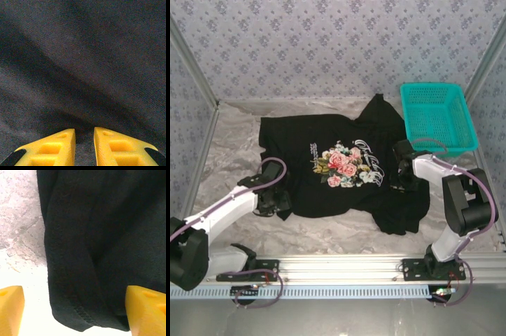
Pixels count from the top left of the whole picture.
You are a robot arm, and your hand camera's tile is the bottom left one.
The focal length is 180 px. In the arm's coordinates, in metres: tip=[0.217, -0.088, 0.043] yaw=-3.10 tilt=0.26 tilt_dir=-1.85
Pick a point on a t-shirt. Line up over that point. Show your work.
T-shirt: pixel (79, 301)
Going straight down, the gripper lands at: (73, 286)
Error right in the image ≈ 0.004 m
Error up in the image ≈ -0.008 m
Image right, in the arm's axes = (cos(yaw), sin(yaw)) = (cos(-3.10), sin(-3.10)) = (-0.999, -0.042)
Image up, in the arm's axes = (-sin(yaw), cos(yaw)) = (0.042, -0.999)
Move = error right × image right + error up × image up = 0.004 × (-0.999, -0.042) + (-0.008) × (0.042, -0.999) = (-0.004, 0.008) m
Goal = tip + move = (0.217, -0.088) + (-0.004, 0.008) = (0.213, -0.080) m
Distance to move = √((-0.004)² + 0.008²) = 0.009 m
Already lined up (within 0.02 m)? 0.009 < 0.02, so yes
